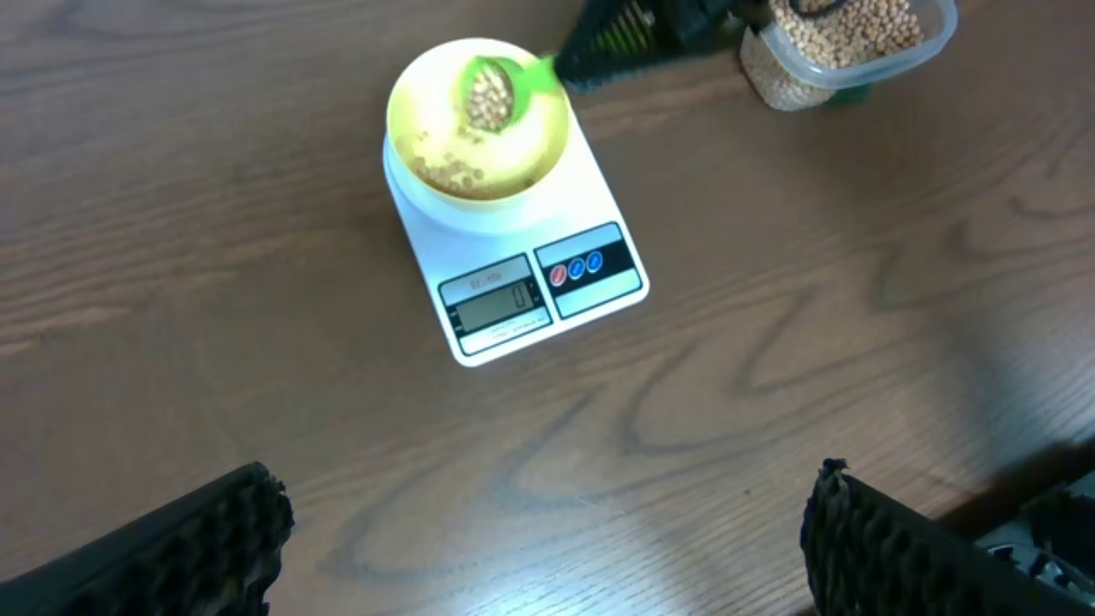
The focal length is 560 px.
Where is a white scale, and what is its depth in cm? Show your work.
Location: (522, 281)
Opposite edges: (418, 257), (606, 184)
Size in pixels = √((606 - 418)² + (257 - 184)²) = 202 px
Real size ≈ 14.9 cm
Depth = focal length × real size / size in pixels = 560 × 14.9 / 202 = 41.3 cm
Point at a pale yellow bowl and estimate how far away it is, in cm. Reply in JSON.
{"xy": [476, 165], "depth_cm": 38.3}
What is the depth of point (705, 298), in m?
0.429
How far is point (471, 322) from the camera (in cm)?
38.7
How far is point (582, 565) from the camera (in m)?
0.371
